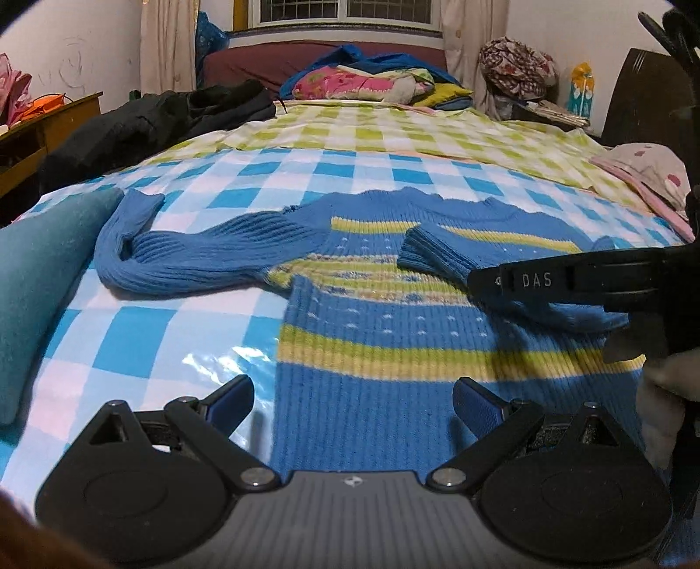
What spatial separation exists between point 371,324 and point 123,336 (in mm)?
174

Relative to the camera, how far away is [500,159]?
1.878 feet

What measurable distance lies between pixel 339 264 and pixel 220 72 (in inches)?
86.60

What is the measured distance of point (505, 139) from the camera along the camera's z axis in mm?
744

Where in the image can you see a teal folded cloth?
(39, 280)

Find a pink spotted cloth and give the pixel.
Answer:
(647, 174)

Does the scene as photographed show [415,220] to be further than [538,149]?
No

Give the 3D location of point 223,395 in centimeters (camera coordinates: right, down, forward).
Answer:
(-4.7, 3.3, 10.9)

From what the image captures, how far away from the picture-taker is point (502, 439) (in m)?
0.07

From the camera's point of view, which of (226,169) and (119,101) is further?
(119,101)

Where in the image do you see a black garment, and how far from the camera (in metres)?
[148,127], 0.518 metres

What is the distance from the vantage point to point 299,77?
1.54m

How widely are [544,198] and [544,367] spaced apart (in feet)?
1.26

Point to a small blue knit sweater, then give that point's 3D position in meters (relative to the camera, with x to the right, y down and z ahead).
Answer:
(372, 315), at (0.013, 0.007, 0.207)

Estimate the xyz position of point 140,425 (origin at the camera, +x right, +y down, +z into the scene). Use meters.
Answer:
(-0.059, 0.034, 0.072)

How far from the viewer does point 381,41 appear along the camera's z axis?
1.59m

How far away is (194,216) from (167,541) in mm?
347

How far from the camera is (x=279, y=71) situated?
1.59m

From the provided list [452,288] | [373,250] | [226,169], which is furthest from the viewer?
[226,169]

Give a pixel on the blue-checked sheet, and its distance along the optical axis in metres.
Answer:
[145,332], 0.190 metres

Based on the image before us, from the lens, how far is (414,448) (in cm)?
14.8

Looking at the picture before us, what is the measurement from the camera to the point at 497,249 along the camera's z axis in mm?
281
